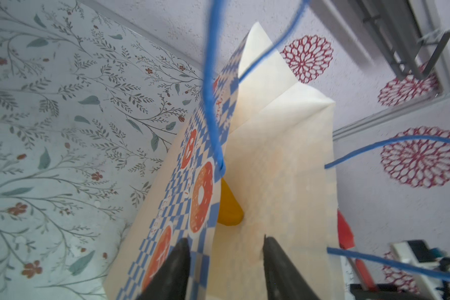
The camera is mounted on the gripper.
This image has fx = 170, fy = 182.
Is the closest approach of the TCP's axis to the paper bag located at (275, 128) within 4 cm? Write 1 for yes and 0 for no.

0

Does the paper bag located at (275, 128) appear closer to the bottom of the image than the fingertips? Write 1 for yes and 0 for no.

0

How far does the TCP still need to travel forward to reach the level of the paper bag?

20.3 cm

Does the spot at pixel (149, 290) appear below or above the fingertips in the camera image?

below

